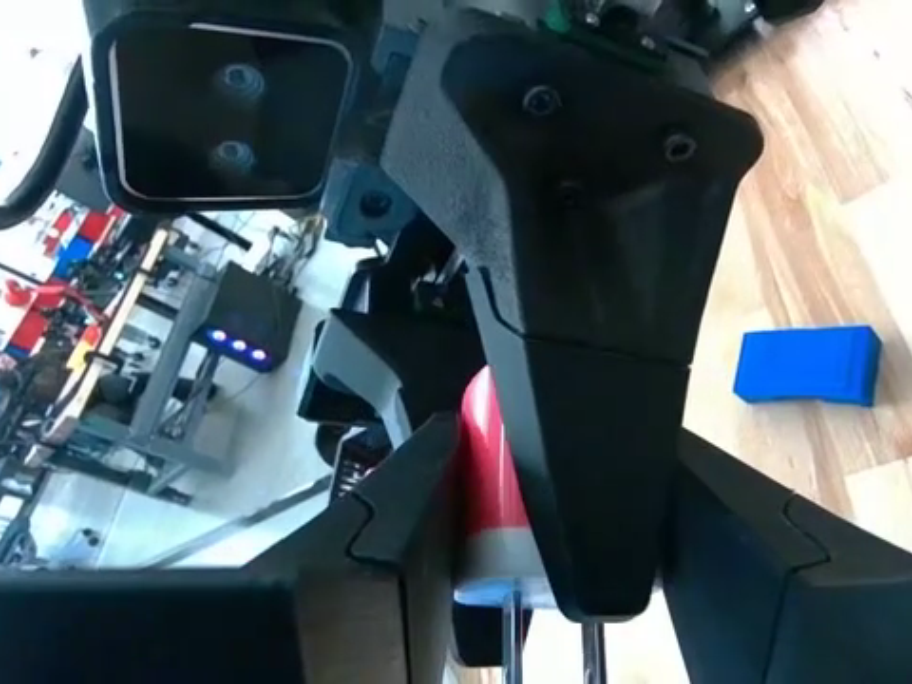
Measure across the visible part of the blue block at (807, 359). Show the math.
Actual size ≈ 3.3 cm
Edges: (806, 398), (808, 329)
Size in the image = √((808 - 806)² + (398 - 329)²) = 69 px
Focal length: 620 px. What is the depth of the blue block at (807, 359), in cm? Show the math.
Depth = focal length × actual size / size in the image = 620 × 3.3 / 69 = 29.7 cm
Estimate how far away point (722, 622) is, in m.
0.07
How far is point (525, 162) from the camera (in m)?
0.09
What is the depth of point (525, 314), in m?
0.08
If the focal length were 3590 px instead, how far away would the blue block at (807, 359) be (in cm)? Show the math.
Depth = focal length × actual size / size in the image = 3590 × 3.3 / 69 = 171.7 cm
